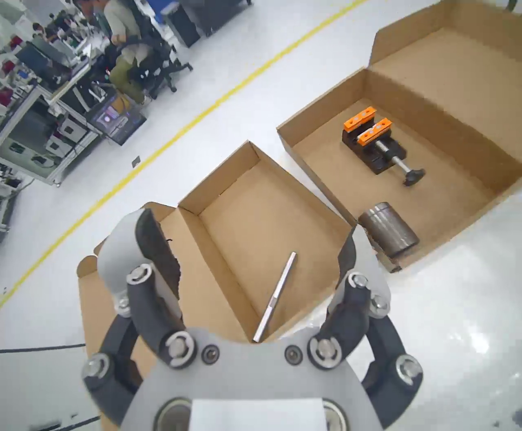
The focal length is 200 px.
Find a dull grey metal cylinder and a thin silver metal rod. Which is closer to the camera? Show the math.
Dull grey metal cylinder: at (381, 220), depth ≈ 27.4 cm
Thin silver metal rod: at (272, 303), depth ≈ 32.3 cm
Compare the depths: 27.4 < 32.3
Answer: dull grey metal cylinder
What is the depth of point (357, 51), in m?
1.48
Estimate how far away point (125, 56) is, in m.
2.11
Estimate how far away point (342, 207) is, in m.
0.29
